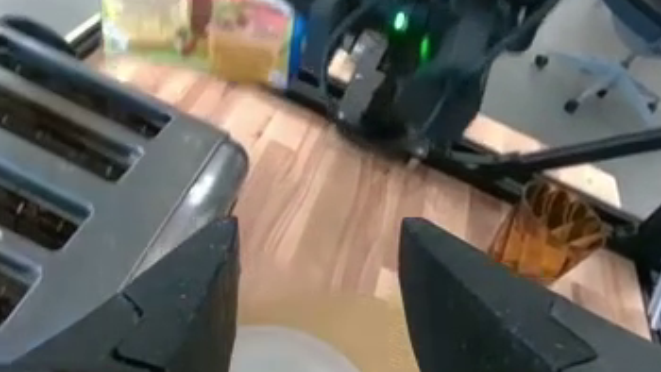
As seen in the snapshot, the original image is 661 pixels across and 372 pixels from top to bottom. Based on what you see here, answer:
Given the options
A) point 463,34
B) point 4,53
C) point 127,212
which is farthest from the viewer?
point 463,34

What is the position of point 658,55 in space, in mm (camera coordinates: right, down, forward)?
(1540, -620, 2989)

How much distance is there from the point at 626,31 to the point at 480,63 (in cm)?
285.4

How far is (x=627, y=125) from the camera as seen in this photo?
10.049ft

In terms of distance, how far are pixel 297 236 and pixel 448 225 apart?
0.20 meters

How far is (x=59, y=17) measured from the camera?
83.75 inches

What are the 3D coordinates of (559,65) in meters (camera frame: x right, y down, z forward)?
(1.195, -0.638, 3.285)

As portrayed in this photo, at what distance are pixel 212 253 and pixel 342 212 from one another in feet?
1.96

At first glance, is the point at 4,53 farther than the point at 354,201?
No

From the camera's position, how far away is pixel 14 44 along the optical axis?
399mm

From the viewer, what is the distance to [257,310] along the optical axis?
54.9cm

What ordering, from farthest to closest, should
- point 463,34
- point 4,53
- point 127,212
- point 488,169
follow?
point 488,169 > point 463,34 > point 4,53 > point 127,212

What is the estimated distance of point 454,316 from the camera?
0.279 feet

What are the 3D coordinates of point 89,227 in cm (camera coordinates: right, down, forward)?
(-12.6, 2.2, 31.3)

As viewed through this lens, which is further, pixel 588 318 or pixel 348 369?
pixel 348 369

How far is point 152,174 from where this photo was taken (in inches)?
13.99

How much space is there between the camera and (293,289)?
1.910ft

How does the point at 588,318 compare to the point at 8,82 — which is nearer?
the point at 588,318

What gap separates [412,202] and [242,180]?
357 mm

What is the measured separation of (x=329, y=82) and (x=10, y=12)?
5.725 ft

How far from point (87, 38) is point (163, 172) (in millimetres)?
427

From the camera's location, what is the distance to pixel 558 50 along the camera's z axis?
3.30 m

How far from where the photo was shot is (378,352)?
569mm
